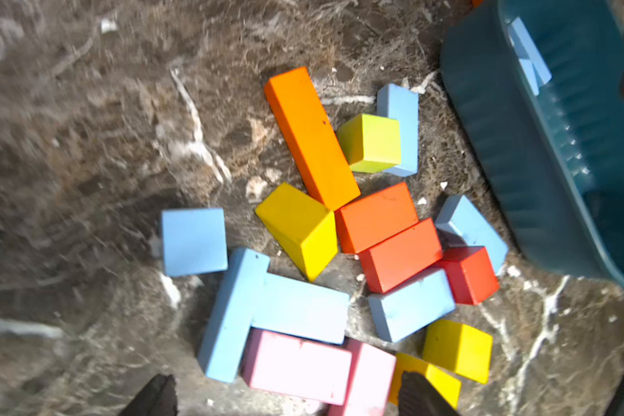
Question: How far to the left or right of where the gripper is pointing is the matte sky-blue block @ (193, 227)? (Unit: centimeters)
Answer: 4.3 centimeters left

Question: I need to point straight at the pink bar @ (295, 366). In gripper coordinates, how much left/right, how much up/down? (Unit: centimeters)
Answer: 0.8 centimeters right, 7.4 centimeters down

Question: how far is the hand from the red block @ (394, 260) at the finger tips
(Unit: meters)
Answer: 0.148 meters

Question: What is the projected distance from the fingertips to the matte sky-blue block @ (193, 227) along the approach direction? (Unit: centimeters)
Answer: 7.7 centimeters

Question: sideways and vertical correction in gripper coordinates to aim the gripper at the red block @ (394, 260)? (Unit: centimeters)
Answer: 7.5 centimeters right, 4.7 centimeters down

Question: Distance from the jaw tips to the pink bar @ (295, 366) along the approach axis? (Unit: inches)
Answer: 2.5 inches

